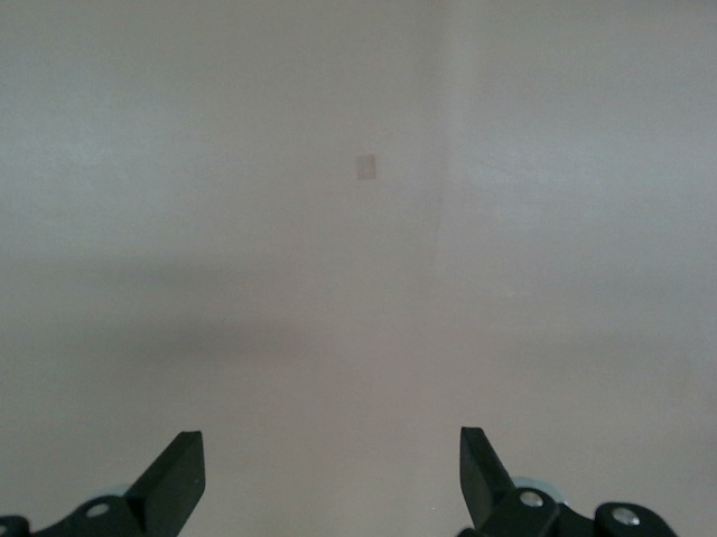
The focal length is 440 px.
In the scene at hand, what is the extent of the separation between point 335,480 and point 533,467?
0.275 m

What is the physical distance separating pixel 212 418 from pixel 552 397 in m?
0.458

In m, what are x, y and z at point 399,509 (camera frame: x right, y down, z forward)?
(0.052, 0.329, 0.600)

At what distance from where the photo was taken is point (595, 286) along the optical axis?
1.859 ft

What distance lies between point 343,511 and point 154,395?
302 mm

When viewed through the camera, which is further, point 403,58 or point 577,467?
point 577,467

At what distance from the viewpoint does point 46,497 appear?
581 mm

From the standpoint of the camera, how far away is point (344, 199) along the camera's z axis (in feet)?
1.774

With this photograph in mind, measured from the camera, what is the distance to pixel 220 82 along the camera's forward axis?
51.7 centimetres

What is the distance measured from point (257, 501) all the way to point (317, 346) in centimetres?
23.7

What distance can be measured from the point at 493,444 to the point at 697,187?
0.429m

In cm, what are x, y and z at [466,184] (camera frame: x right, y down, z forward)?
(13.1, -11.2, 54.4)

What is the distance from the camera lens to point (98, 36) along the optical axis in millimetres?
506

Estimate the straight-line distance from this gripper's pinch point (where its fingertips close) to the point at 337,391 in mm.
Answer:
421

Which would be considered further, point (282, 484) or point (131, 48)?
point (282, 484)

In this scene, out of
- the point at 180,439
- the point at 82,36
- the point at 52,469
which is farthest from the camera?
the point at 52,469

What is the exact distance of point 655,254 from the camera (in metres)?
0.563

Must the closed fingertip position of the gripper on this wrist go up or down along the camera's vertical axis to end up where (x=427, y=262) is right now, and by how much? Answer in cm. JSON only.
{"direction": "up", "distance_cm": 7.6}

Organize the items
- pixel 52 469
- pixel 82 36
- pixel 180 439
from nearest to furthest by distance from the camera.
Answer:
pixel 180 439
pixel 82 36
pixel 52 469

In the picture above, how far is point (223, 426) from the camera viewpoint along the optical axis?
1.888 feet

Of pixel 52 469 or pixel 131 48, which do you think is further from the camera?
pixel 52 469

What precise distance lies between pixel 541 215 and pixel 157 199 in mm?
482

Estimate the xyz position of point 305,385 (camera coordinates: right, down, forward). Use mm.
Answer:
(-75, 148, 571)

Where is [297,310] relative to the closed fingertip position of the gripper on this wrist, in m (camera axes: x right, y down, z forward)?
(-0.072, -0.015, 0.393)

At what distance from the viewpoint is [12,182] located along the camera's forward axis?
0.525 meters

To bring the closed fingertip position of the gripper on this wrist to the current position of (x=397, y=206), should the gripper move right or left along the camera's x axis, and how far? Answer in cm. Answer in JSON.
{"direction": "right", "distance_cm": 5.4}

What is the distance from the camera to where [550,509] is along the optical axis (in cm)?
10.5
